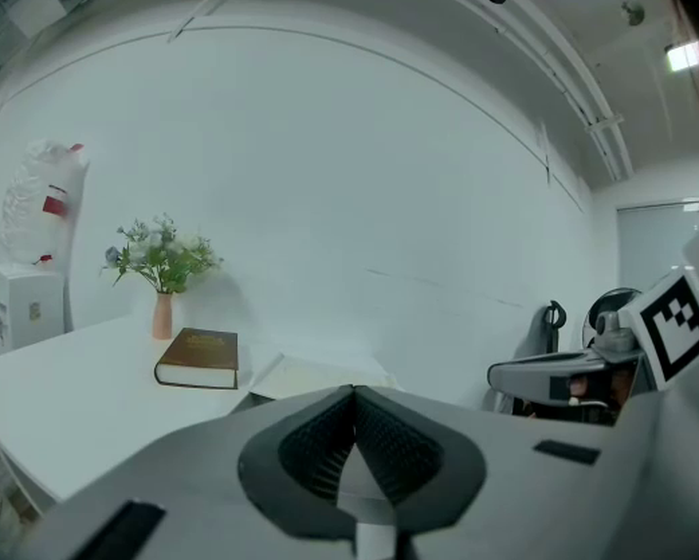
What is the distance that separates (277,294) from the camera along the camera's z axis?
64.7 centimetres

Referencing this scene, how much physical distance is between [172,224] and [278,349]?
48.3 cm

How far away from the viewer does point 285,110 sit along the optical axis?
62.2 cm

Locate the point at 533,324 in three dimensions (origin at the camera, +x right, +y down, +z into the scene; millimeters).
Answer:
(1161, 275, 1000)

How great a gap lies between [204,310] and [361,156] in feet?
2.565

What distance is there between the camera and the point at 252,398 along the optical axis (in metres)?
0.264

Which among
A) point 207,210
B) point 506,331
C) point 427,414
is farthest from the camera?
point 506,331

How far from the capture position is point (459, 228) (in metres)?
0.815

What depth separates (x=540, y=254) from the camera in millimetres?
995

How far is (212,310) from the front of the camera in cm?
59.7

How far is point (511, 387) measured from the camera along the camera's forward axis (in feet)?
0.442

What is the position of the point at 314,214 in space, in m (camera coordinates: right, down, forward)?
(-0.118, -0.224, 0.666)

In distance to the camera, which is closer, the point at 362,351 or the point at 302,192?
the point at 302,192

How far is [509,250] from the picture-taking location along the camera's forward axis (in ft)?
2.975

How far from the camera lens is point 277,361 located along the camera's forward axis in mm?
363

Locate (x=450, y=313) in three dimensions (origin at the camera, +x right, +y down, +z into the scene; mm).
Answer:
(435, 145, 816)

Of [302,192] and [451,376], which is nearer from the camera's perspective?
[302,192]

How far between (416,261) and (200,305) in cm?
79.3

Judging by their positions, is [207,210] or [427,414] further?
[207,210]

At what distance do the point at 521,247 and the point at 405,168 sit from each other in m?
0.813

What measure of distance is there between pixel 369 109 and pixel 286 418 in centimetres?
99.8

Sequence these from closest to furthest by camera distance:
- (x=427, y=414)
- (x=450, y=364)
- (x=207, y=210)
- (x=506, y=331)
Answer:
(x=427, y=414) < (x=207, y=210) < (x=450, y=364) < (x=506, y=331)

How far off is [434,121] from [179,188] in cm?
109.7
